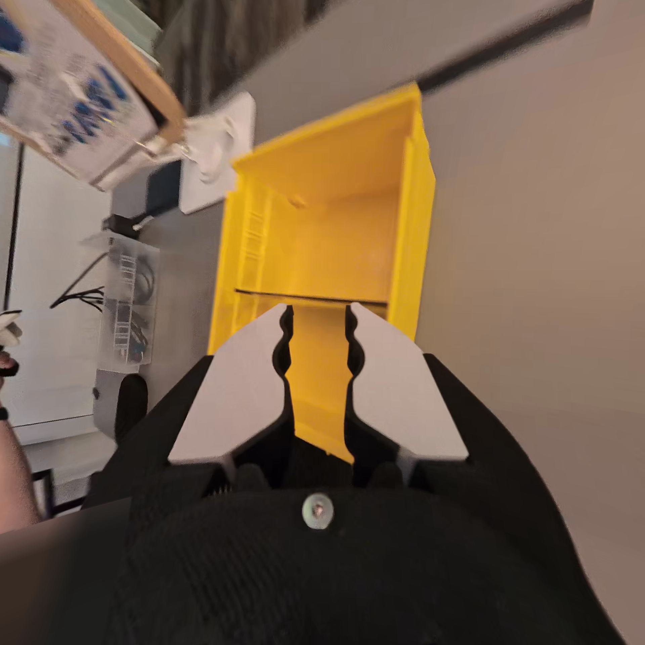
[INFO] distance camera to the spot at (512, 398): 22.6cm
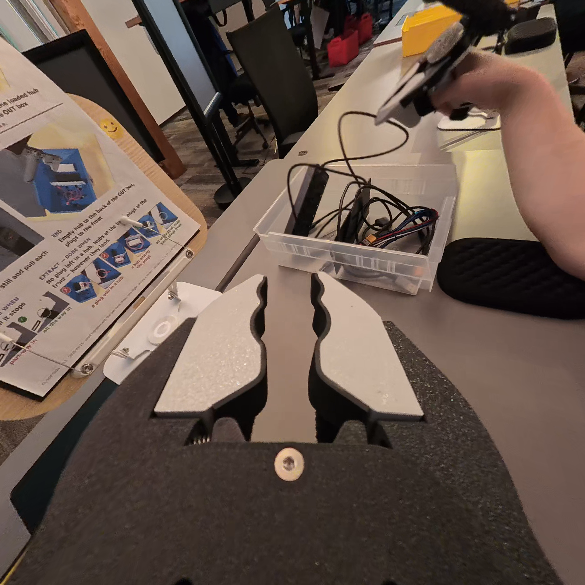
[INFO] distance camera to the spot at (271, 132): 282.7cm
